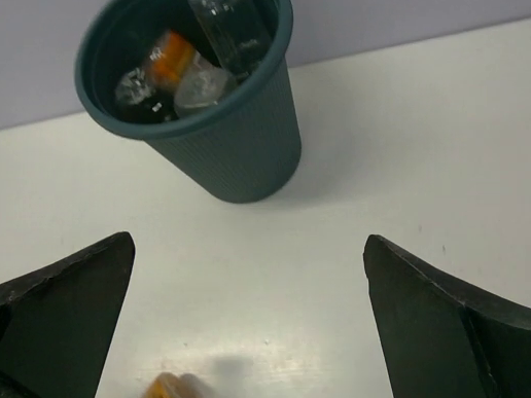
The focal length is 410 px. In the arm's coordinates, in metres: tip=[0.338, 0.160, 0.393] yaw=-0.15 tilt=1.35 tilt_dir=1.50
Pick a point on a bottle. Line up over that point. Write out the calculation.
Bottle: pixel (224, 9)
Going straight down, the gripper lands at: (355, 346)
Error right in the image: about -0.074 m
Error up in the image: about 0.292 m
Image right, in the arm's axes = (cos(yaw), sin(yaw)) = (cos(-0.15), sin(-0.15)) = (0.989, -0.149)
Image up, in the arm's axes = (-sin(yaw), cos(yaw)) = (0.149, 0.989)
Move = error right * image right + error up * image up = -0.074 * (0.989, -0.149) + 0.292 * (0.149, 0.989) = (-0.030, 0.300) m
Target = tip + move = (0.338, 0.160) + (-0.030, 0.300) = (0.308, 0.460) m
Length of the move = sqrt((-0.030)^2 + 0.300^2) = 0.301 m
Already lined up (within 0.02 m)? 0.301 >= 0.02, so no
